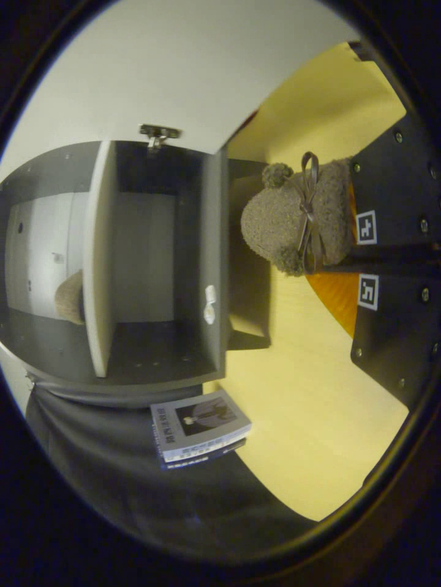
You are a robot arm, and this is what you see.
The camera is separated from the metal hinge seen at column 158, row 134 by 191 millimetres.
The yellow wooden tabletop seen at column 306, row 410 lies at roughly 270 millimetres from the camera.
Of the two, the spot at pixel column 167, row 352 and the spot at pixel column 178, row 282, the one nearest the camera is the spot at pixel column 167, row 352.
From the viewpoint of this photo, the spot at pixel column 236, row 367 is 497 millimetres away.
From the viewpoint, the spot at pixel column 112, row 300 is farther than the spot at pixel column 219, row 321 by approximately 140 millimetres.
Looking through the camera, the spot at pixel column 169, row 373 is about 275 millimetres away.
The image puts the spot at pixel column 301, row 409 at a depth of 283 millimetres.
